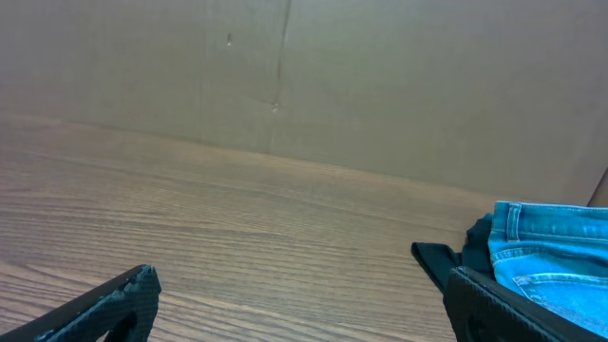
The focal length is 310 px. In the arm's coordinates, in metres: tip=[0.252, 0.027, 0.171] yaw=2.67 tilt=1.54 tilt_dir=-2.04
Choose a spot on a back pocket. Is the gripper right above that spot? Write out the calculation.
Back pocket: at (571, 294)
Spot straight below the gripper: below the image
Error right in the image ≈ 0.318 m
Error up in the image ≈ 0.172 m
Image right, in the arm's axes = (cos(yaw), sin(yaw)) = (cos(2.67), sin(2.67)) = (-0.891, 0.454)
Image up, in the arm's axes = (-sin(yaw), cos(yaw)) = (-0.454, -0.891)
Move = error right × image right + error up × image up = 0.318 × (-0.891, 0.454) + 0.172 × (-0.454, -0.891) = (-0.361, -0.009) m
New position = tip + move = (0.252, 0.027) + (-0.361, -0.009) = (-0.109, 0.018) m
Distance to move = √((-0.361)² + (-0.009)²) = 0.361 m
Lined up (within 0.02 m)? 0.361 ≥ 0.02, so no
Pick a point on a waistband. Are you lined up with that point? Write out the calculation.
Waistband: at (526, 219)
Spot straight below the gripper: below the image
Error right in the image ≈ 0.294 m
Error up in the image ≈ 0.244 m
Image right, in the arm's axes = (cos(yaw), sin(yaw)) = (cos(2.67), sin(2.67)) = (-0.891, 0.454)
Image up, in the arm's axes = (-sin(yaw), cos(yaw)) = (-0.454, -0.891)
Move = error right × image right + error up × image up = 0.294 × (-0.891, 0.454) + 0.244 × (-0.454, -0.891) = (-0.373, -0.084) m
New position = tip + move = (0.252, 0.027) + (-0.373, -0.084) = (-0.121, -0.057) m
Distance to move = √((-0.373)² + (-0.084)²) = 0.382 m
Lined up (within 0.02 m)? 0.382 ≥ 0.02, so no
